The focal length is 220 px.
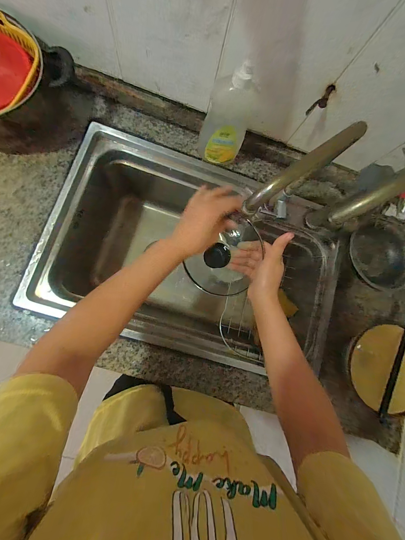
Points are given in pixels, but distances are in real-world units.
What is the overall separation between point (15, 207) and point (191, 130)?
1.454 ft

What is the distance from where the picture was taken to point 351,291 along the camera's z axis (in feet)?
1.950

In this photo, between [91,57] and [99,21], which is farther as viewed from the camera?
[91,57]

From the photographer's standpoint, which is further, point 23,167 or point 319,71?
point 23,167

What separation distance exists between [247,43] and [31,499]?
606 mm

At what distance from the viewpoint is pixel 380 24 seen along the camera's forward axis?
30.0cm

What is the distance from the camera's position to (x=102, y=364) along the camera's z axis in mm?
471

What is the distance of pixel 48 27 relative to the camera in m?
0.425

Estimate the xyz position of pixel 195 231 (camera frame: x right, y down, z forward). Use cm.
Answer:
(-1.1, -5.8, 33.3)

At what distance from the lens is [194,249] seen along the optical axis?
340 mm

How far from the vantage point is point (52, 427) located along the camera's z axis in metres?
0.195

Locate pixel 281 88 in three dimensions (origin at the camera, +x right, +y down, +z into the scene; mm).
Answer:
(150, -348, 418)

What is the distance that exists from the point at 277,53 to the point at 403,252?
56.2 cm

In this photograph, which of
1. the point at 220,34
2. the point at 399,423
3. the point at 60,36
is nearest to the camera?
the point at 220,34

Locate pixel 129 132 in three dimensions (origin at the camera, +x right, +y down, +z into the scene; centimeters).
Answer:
(-18.2, -34.2, 54.3)

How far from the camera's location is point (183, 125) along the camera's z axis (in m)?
0.542

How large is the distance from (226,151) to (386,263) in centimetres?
53.1

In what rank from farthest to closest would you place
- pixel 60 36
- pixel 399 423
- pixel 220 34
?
1. pixel 399 423
2. pixel 60 36
3. pixel 220 34

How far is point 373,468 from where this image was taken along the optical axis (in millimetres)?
522

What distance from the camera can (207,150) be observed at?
0.504 metres

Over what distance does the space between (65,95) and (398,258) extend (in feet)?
2.927

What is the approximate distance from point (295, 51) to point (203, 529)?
2.009 ft

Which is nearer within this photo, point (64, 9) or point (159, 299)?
point (64, 9)
